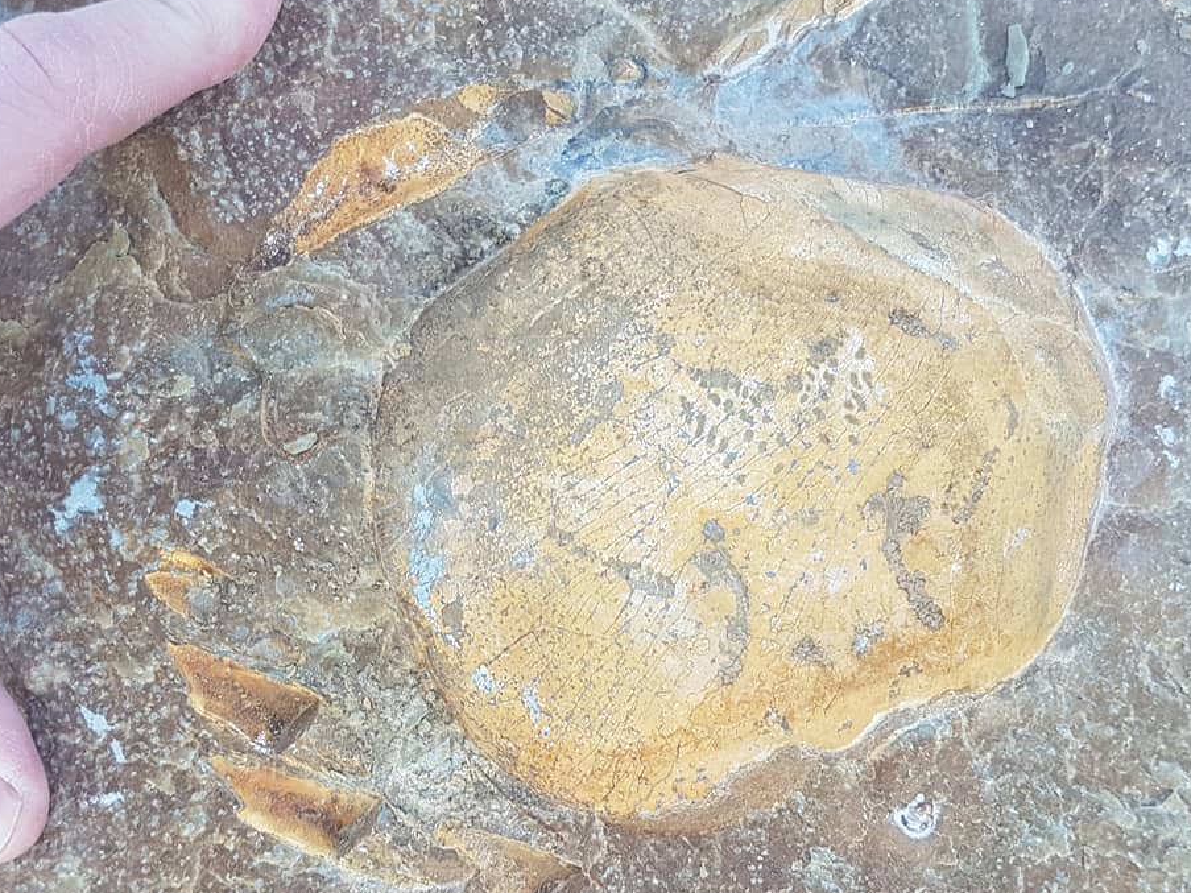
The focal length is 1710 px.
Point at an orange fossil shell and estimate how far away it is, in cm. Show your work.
Location: (733, 474)
Edges: (402, 592), (1092, 342)
Span in the image = √((1092 − 402)² + (592 − 342)²) = 734 px
Actual span ≈ 9.2 cm
Distance from the camera = focal length × actual span / span in the image = 1710 × 9.2 / 734 = 21.4 cm
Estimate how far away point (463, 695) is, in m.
0.219
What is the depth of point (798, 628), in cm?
21.4
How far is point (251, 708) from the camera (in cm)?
21.7
